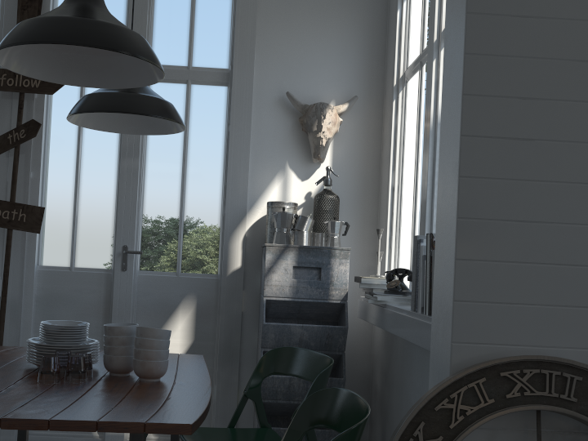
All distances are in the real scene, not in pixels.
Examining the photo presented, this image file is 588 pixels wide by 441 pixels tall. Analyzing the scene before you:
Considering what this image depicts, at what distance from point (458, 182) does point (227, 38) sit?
2.85 m

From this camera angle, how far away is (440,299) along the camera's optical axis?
9.05ft

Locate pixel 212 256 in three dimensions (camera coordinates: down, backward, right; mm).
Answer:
(244, -4936, -557)

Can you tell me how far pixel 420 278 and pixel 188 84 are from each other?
248 centimetres

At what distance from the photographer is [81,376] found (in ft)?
80.6

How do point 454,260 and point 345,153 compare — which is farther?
point 345,153

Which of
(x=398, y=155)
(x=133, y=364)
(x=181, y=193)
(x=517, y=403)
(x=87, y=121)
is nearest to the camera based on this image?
(x=517, y=403)

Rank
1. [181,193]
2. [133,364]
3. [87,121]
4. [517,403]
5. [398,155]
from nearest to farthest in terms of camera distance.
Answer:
[517,403]
[133,364]
[87,121]
[398,155]
[181,193]

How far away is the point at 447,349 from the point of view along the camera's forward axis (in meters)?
2.64

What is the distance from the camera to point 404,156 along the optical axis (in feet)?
15.1

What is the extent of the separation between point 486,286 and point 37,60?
201 centimetres

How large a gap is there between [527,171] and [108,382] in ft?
5.73

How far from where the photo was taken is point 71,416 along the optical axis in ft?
6.92

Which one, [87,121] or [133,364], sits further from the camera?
[87,121]

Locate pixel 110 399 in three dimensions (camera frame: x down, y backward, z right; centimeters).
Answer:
(61, -241, -62)

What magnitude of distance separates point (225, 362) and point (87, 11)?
9.09 feet

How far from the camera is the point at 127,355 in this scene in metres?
2.89

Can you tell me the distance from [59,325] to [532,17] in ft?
7.15

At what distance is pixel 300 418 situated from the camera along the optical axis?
2586 mm

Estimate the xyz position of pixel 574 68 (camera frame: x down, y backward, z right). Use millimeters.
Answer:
(-549, -2679, 1012)

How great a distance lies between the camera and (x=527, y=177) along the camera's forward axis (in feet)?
8.67

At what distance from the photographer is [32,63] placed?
9.78ft

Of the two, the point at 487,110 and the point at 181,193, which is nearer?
the point at 487,110
